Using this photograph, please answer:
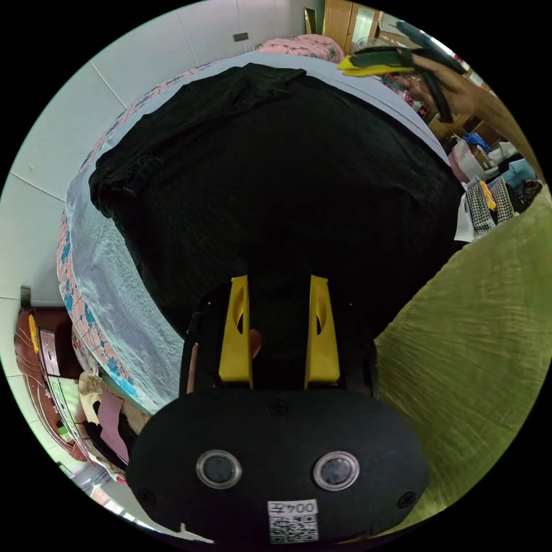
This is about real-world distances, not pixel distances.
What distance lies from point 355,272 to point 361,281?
17 mm

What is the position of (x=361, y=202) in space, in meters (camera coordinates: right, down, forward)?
(0.151, -0.144, 0.252)

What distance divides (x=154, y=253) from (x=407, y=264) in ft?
1.57

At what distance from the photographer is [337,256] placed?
0.810 ft

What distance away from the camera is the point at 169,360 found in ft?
0.80

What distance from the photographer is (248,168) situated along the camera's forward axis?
0.26 metres

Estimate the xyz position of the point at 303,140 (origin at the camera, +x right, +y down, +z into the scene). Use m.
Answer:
(0.055, -0.298, 0.264)

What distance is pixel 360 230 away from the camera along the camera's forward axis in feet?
0.82

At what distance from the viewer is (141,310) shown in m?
0.26

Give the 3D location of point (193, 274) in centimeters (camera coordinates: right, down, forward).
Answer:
(-13.9, -1.2, 24.8)

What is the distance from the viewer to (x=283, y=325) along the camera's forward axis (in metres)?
0.24

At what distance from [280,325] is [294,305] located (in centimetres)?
3.7

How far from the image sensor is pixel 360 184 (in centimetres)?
25.4

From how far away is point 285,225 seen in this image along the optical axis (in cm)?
25.2

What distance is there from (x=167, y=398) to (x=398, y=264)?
1.658ft

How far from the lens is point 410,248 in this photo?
24.7cm

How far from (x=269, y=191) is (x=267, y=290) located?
0.17m

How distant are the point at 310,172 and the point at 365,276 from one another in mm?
211
